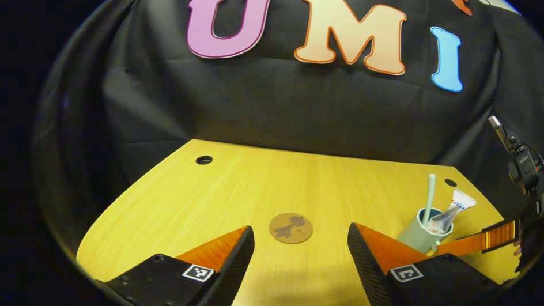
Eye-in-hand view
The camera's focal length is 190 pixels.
Depth-wise, the spot at pixel (430,72) or the spot at pixel (148,153): which comes first? Format: JSON
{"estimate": "spot at pixel (430,72)"}
How far away from the viewer does the spot at pixel (354,127) sit (centimeters)? Format: JSON
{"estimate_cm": 56}
Which is at a greater distance from the camera, the spot at pixel (174,72) or the spot at pixel (289,264)? Format: JSON
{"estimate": "spot at pixel (174,72)"}
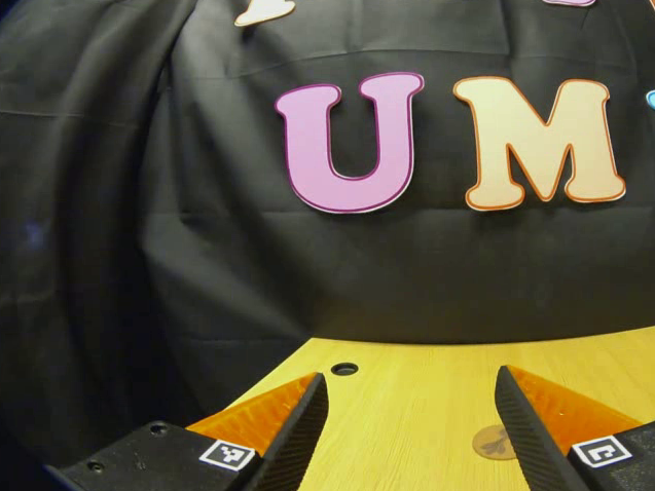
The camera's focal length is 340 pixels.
Depth-wise, the spot at pixel (429,389) or the spot at pixel (447,137): which comes first? Format: JSON
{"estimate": "spot at pixel (429,389)"}
How far away from the viewer does the spot at pixel (570,17) sit (centimeters)? Format: JSON
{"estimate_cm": 43}
Which is at a greater distance from the camera, the spot at pixel (357,418) or the spot at pixel (371,93)? Format: JSON
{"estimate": "spot at pixel (371,93)"}
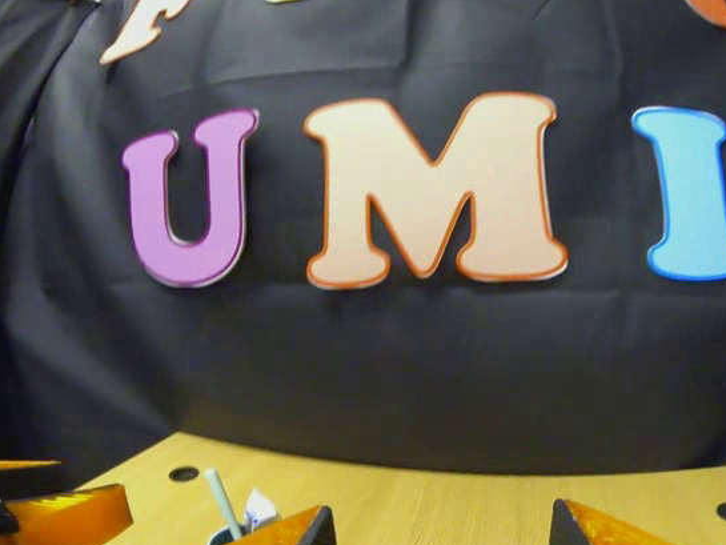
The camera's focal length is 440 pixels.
Depth-wise, the spot at pixel (287,195) or the spot at pixel (498,528): which comes first? Format: JSON
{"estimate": "spot at pixel (498,528)"}
How far away from the viewer does the spot at pixel (478,288) sit (centimeters)? Format: JSON
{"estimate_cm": 61}
Which is at a greater distance from the camera, the spot at pixel (187,316) or the spot at pixel (292,489)? Format: JSON
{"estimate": "spot at pixel (187,316)"}
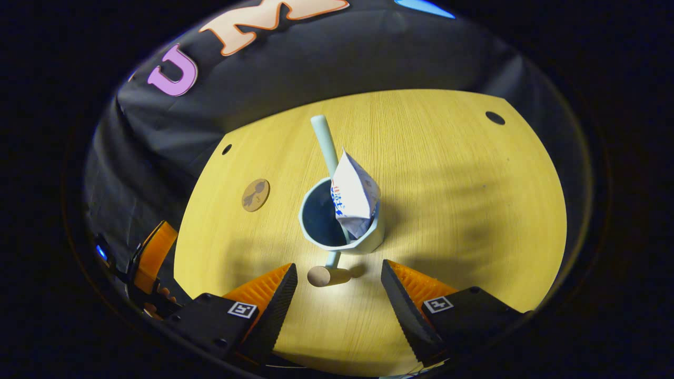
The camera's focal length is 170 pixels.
Depth-wise, the spot at pixel (319,285) or the spot at pixel (233,301): which comes first? Format: JSON
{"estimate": "spot at pixel (233,301)"}
How far away from the viewer does the spot at pixel (398,161) sit (centimeters)? Format: JSON
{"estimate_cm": 26}
Which is at a greater distance from the camera, the spot at pixel (266,226) or the spot at pixel (380,85)? Format: JSON
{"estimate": "spot at pixel (380,85)"}
